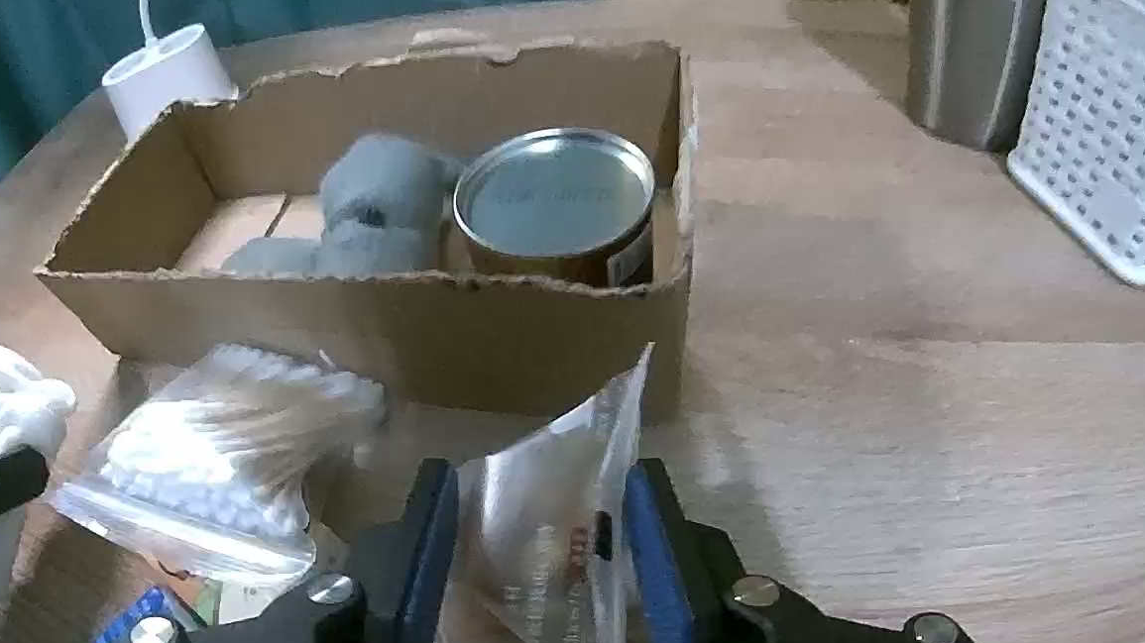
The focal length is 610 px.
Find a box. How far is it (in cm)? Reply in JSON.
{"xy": [220, 173], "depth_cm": 28.9}
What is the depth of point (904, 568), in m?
0.137
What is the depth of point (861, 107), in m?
0.284
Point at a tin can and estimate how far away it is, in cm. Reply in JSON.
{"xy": [561, 200], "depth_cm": 15.9}
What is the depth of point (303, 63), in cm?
44.3
